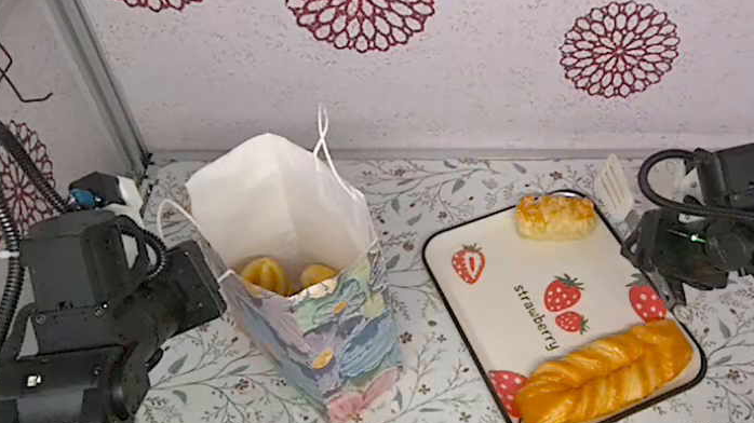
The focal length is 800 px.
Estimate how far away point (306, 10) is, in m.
1.087
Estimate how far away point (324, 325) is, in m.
0.799
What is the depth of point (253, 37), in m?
1.119
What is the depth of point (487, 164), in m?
1.241
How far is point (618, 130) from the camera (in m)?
1.266
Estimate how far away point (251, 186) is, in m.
0.923
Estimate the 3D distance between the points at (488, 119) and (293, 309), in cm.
57.2
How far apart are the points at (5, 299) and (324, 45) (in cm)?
68.3
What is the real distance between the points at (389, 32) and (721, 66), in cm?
47.9
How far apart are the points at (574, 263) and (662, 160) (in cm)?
27.6
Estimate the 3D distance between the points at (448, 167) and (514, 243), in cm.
18.5
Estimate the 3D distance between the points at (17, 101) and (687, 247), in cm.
74.8
